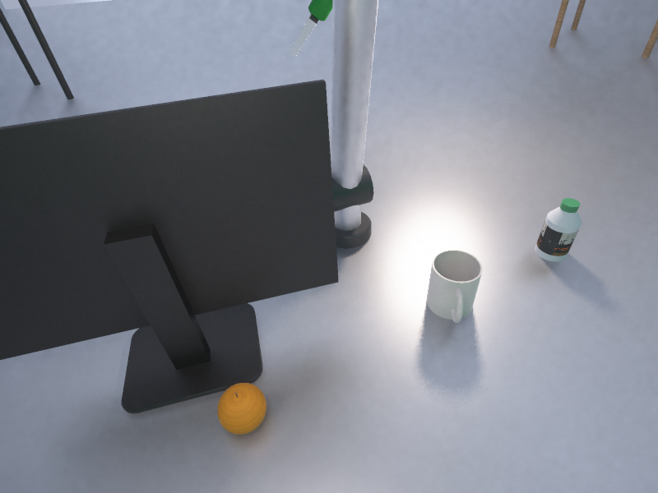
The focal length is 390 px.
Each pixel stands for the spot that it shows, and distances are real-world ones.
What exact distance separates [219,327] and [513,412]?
491 millimetres

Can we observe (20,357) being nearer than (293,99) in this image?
No

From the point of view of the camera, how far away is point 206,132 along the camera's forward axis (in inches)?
16.98

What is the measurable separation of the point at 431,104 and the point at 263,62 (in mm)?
999

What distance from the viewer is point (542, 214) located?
0.900 m

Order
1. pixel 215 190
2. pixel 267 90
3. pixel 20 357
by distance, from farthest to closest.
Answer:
pixel 20 357
pixel 215 190
pixel 267 90

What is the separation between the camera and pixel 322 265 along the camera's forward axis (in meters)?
0.605

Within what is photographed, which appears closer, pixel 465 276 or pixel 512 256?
pixel 465 276

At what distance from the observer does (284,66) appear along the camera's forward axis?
6.269 ft

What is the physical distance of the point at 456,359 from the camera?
627 millimetres

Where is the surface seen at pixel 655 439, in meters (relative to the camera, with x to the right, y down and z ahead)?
(0.438, 0.258, 0.518)

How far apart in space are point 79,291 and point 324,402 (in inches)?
14.90

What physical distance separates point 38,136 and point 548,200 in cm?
98.8

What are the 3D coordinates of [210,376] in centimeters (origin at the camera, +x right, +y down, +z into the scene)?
(-19.0, 20.8, 61.9)

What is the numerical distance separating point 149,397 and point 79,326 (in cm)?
14.9

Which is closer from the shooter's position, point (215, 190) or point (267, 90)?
point (267, 90)

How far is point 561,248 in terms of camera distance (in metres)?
0.757

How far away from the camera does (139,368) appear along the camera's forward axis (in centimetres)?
63.9

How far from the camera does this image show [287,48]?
2168 millimetres

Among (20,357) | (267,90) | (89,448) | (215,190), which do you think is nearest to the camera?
(267,90)

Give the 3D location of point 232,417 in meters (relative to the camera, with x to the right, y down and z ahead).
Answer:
(-0.130, 0.230, 0.520)

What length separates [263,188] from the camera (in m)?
0.493

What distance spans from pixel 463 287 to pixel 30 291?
2.040 feet
